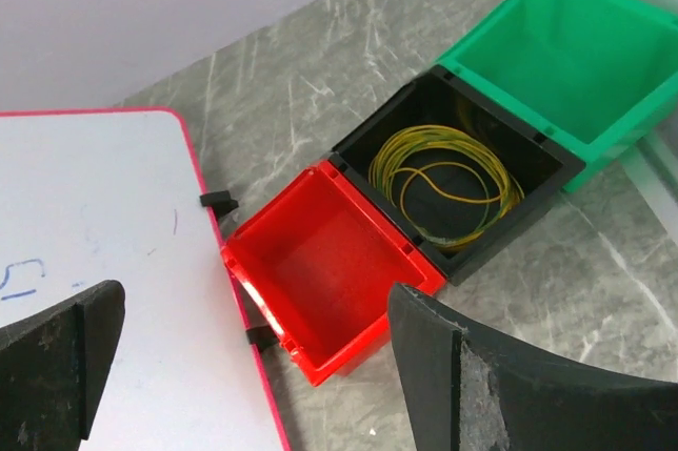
Operator: Is the small black plastic bin at [436, 100] positioned less than 60 centimeters from the arm's fingertips?
Robot: yep
Operator: Does the TCP fall short of the red plastic bin at [318, 254] after 40 centimeters along its heading?
Robot: nope
Operator: Left or right: which way must the jaws travel to line up with the green plastic bin at [581, 57]?
Robot: right
Operator: Align with the red plastic bin at [318, 254]: left or right?
Robot: right
Operator: Forward gap along the tool axis between gripper tips and the green plastic bin at [581, 57]?
Robot: 29.6 centimeters
